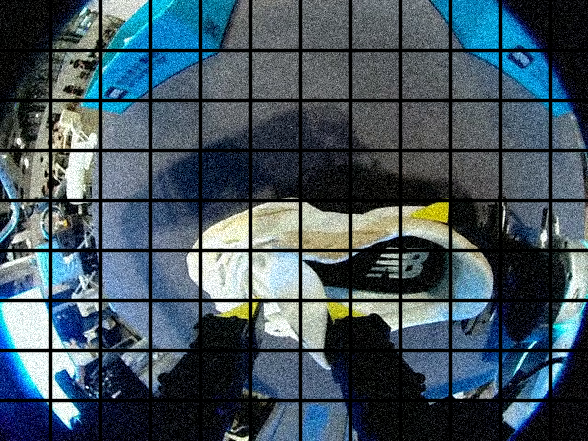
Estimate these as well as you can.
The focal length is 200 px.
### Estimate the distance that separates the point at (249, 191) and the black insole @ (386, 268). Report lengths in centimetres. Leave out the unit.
17.1

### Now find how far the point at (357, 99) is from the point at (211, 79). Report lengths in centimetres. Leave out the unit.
22.0

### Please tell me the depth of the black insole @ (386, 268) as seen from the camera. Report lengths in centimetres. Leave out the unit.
15.9

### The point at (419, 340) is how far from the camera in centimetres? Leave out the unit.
19.1

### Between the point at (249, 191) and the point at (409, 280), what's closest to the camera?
point at (409, 280)

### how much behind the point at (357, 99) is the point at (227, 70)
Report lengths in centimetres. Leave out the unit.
3.4

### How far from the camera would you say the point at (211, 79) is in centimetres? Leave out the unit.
21.9

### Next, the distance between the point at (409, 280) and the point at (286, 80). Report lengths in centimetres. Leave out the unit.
26.3

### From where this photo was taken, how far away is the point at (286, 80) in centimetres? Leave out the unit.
19.3

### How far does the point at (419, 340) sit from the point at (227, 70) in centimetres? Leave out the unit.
47.7

